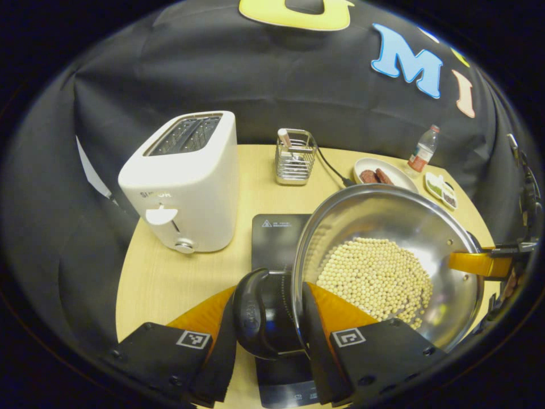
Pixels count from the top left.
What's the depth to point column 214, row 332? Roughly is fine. Looks like 7 cm.
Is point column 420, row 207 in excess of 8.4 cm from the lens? yes
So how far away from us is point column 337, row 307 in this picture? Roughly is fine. It's 10 cm away.
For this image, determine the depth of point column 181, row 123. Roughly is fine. Estimated at 26 cm.
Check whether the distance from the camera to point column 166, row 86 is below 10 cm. no
